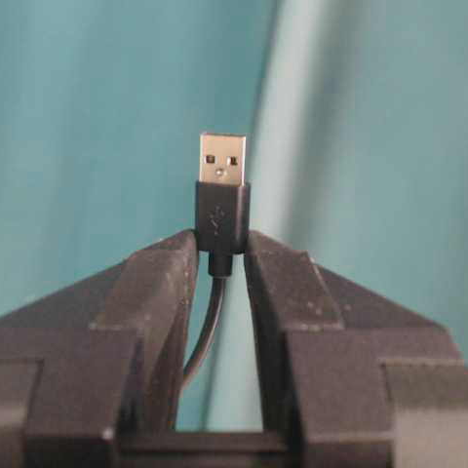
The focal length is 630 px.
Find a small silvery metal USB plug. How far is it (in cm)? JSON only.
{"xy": [222, 151], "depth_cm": 15.3}
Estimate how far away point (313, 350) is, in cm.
7.9
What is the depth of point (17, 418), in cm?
6.5
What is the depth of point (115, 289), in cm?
9.9
